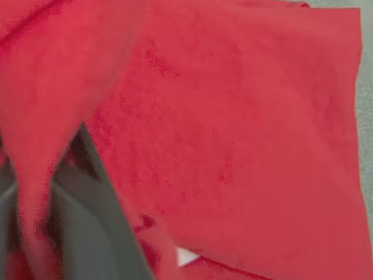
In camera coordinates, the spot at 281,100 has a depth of 28.8 cm.
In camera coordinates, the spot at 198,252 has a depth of 26.1 cm.
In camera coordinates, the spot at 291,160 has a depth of 28.6 cm.
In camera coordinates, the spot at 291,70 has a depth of 29.6 cm.
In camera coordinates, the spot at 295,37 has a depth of 29.9 cm.
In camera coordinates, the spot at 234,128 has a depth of 27.4 cm.
